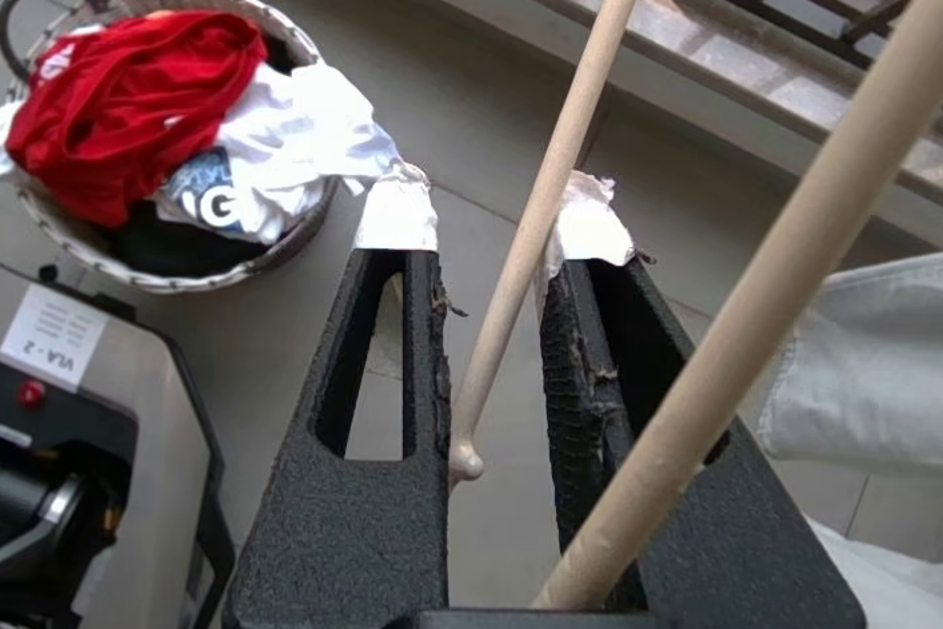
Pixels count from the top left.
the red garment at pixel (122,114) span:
10.1 inches
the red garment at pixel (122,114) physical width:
6.7 inches
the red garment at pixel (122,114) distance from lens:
35.5 inches
